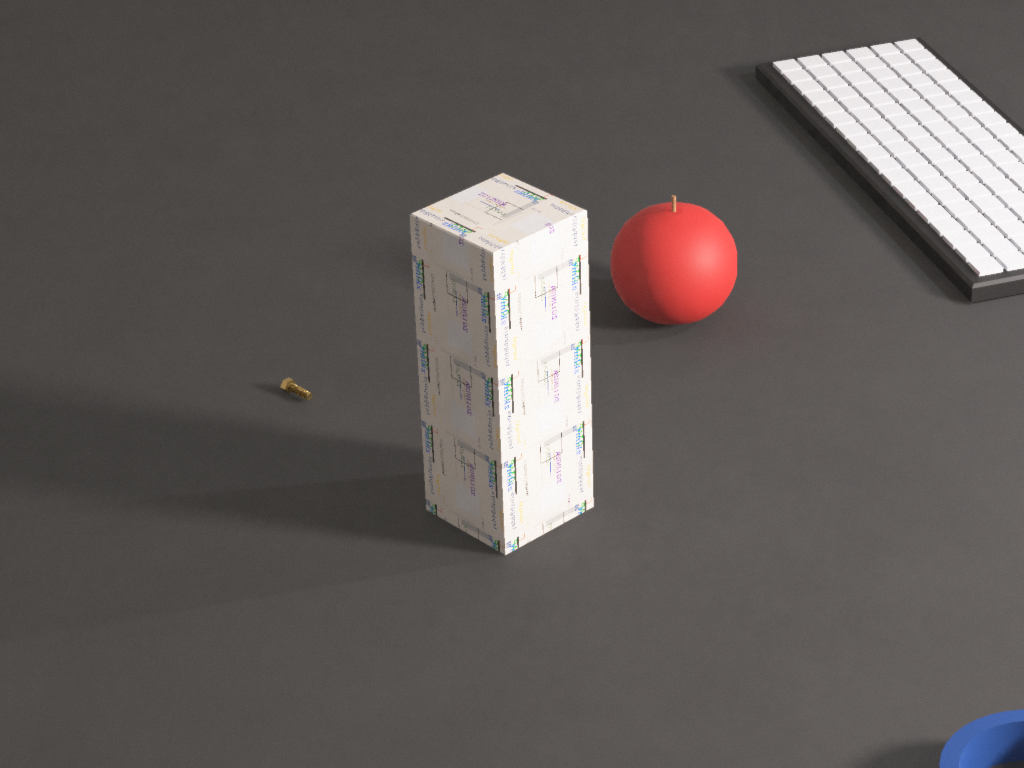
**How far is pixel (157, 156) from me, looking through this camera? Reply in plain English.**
Pixel (157, 156) sits 2.00 meters from the camera.

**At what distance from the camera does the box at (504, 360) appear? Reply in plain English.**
The photo places the box at (504, 360) at a depth of 1.50 meters.

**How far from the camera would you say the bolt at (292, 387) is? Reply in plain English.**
The bolt at (292, 387) appears at a camera distance of 1.71 meters.

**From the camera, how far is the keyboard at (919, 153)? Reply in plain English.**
The keyboard at (919, 153) is at a depth of 1.94 meters.

